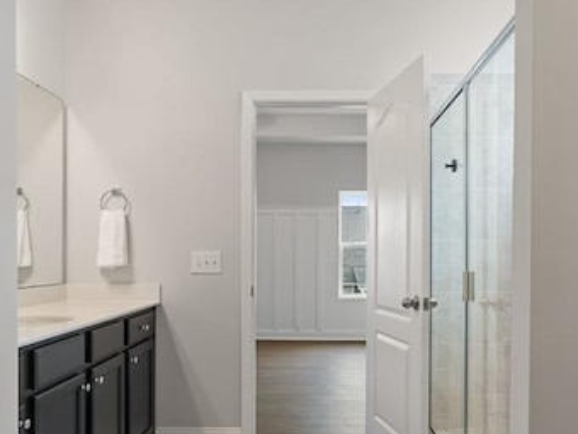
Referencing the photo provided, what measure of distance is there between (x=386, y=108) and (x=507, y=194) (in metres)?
0.78

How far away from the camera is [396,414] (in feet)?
8.86

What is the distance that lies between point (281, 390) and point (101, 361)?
263 centimetres

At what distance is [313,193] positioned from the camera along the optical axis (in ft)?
25.5

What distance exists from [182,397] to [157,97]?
1.73 m

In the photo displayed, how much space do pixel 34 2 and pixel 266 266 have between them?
504 cm

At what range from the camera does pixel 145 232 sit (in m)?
3.37

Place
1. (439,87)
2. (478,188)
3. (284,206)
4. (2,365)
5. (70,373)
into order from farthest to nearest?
1. (284,206)
2. (439,87)
3. (478,188)
4. (70,373)
5. (2,365)

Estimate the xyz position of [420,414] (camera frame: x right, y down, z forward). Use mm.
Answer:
(573, 857, 2436)

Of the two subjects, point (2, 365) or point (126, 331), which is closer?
point (2, 365)

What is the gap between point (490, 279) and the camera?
2.60 m

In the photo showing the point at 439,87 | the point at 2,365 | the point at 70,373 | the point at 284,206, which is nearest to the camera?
the point at 2,365

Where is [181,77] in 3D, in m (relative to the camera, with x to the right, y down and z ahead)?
(-0.61, -0.79, 3.41)

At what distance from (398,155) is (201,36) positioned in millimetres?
1418

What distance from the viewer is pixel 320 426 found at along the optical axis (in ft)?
12.2

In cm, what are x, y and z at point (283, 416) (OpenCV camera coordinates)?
(-4, 140, 399)

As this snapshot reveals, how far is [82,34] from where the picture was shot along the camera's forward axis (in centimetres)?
345

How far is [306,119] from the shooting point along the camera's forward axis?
6.86 meters

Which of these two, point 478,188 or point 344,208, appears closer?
point 478,188

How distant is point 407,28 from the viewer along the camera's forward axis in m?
3.36

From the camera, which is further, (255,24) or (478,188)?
(255,24)

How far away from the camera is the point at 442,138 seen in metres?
3.02

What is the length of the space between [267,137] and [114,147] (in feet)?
12.3
